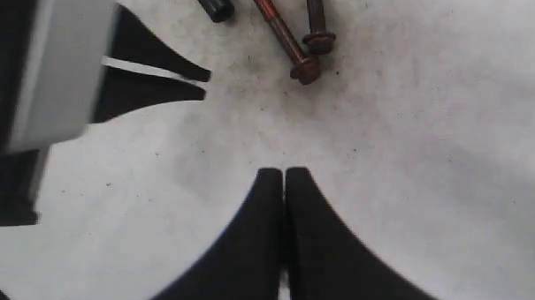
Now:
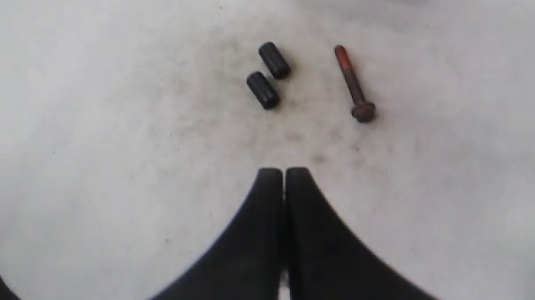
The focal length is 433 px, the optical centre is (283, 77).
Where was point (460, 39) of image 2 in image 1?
out of view
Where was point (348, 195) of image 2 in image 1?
[326, 131]
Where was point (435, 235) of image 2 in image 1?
[435, 180]
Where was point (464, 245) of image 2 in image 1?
[472, 194]
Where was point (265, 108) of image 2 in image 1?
[215, 20]
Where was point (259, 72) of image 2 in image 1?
out of view
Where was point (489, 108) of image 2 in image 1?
[515, 16]
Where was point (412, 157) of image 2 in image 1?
[408, 83]
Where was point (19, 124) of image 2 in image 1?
out of view
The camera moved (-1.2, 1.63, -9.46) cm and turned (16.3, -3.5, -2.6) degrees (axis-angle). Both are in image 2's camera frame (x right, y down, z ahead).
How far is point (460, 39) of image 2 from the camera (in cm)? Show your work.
Same point in image 1: out of view, so can't triangulate
Estimated depth: about 35.2 cm
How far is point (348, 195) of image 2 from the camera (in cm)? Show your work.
Same point in image 1: (326, 131)
Lens distortion: small
Without the rotation = (326, 131) rotated by (-16.3, 3.5, 2.6) degrees = (352, 268)
Parallax in y = 268 - 195 = 73 px
Pixels from centre = 268 - 77 = 191 px
Depth = (focal length * move down - pixels from centre * move ahead) / parallax = (433 * 1.63 - 191 * (-9.46)) / 73 = (705.79 - (-1806.86)) / 73 = 2512.65 / 73 = 34.4 cm
